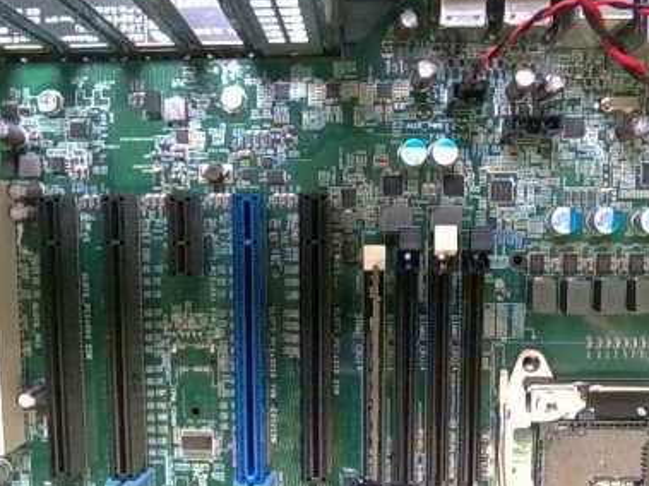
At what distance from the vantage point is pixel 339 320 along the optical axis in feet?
0.694

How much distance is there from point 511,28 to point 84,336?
160 mm

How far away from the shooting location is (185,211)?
0.671 feet

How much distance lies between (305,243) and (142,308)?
5.8 centimetres

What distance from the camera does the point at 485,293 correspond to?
8.27 inches

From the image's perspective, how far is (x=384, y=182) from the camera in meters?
0.211

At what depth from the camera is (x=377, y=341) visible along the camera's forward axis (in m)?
0.208

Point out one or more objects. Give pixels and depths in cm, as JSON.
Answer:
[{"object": "empty processor socket", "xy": [617, 483], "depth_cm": 20.7}]

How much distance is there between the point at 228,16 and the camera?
17.7cm

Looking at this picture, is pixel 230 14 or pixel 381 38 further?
pixel 381 38

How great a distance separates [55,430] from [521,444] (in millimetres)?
147

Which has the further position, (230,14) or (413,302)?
(413,302)

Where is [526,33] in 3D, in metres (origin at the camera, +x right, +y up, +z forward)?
(0.060, 0.062, 0.207)

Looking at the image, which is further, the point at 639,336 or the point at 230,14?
the point at 639,336

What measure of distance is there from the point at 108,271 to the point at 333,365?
7.5 centimetres

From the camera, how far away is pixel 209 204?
8.43 inches

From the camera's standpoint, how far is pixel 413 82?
209 mm

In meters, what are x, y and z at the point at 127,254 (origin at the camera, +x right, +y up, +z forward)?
(-0.061, -0.004, 0.210)
